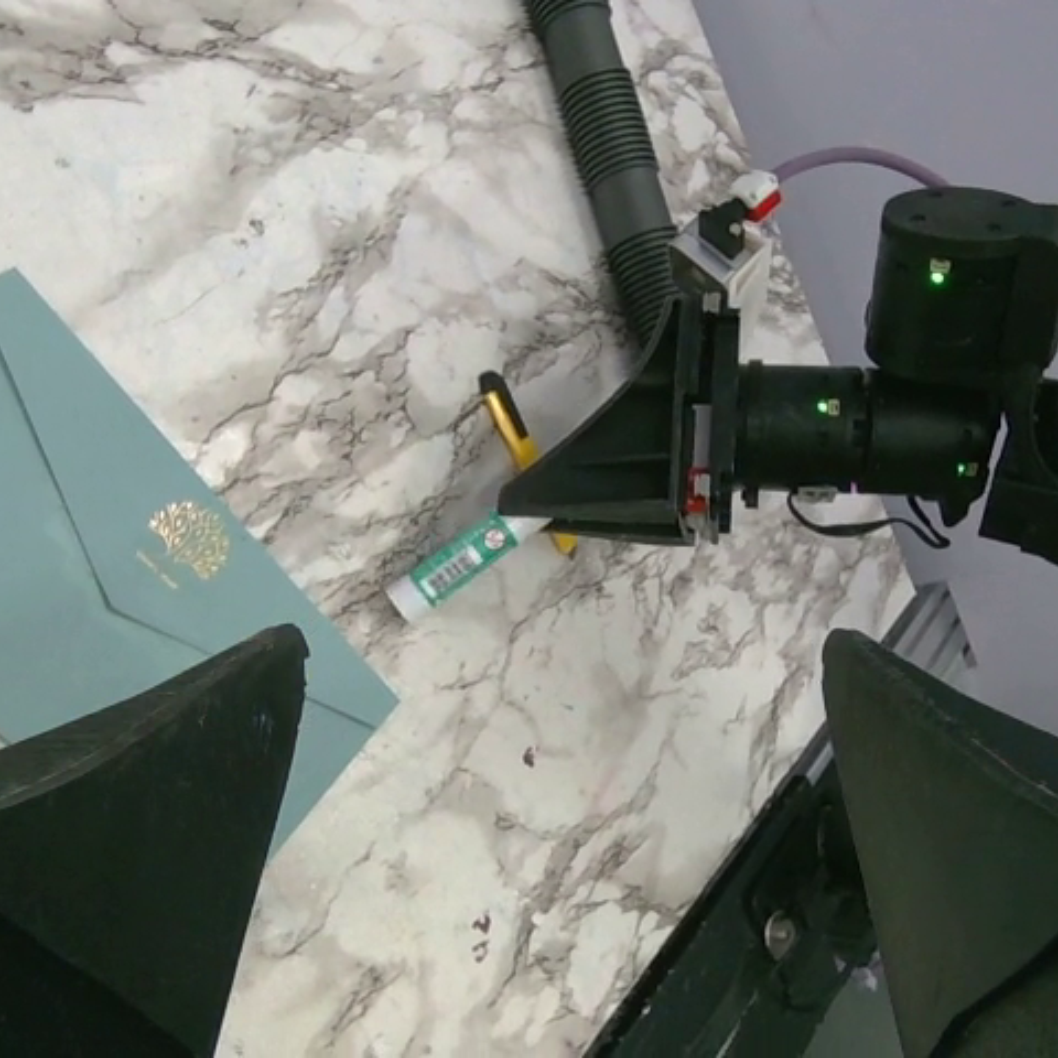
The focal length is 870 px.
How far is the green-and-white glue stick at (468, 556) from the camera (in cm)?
38.9
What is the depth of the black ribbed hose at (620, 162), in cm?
52.2
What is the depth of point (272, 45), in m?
0.397
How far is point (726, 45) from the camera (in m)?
0.709
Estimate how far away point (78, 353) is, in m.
0.314
